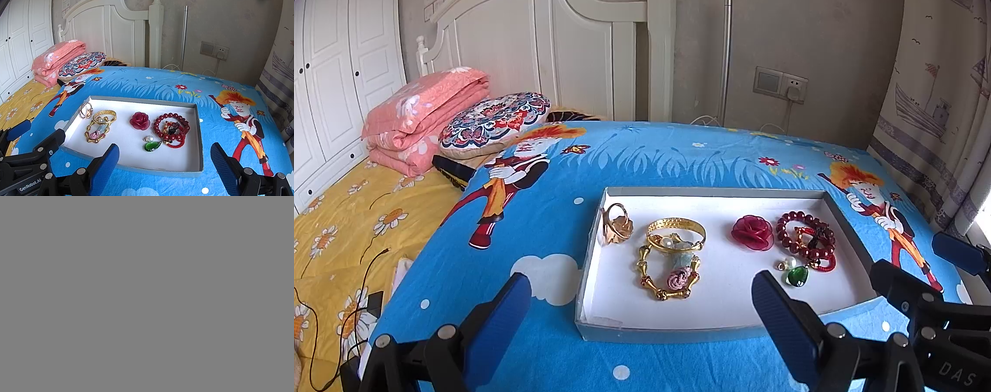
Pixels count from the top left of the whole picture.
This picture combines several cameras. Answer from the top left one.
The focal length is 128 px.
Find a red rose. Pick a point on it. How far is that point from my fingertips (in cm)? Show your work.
Where the fingertips would meet: at (166, 147), depth ≈ 12.9 cm
Red rose: at (139, 120), depth ≈ 26.8 cm
Forward = object depth - fingertip depth = 26.8 - 12.9 = 13.9 cm
Right of the fingertips ≈ -5.5 cm
Down from the fingertips ≈ -1.8 cm
Total distance = √(forward² + right² + down²) = √(13.9² + (-5.5)² + (-1.8)²) = 15.1 cm
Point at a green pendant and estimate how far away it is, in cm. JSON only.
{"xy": [152, 145], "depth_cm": 23.9}
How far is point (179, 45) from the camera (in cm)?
76.0
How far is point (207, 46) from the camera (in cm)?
69.0
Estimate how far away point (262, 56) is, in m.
0.563
